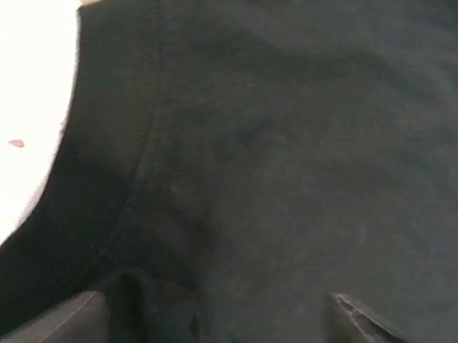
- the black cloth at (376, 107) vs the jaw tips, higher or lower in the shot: higher
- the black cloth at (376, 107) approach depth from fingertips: 96 millimeters
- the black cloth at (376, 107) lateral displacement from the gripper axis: 68 millimeters right
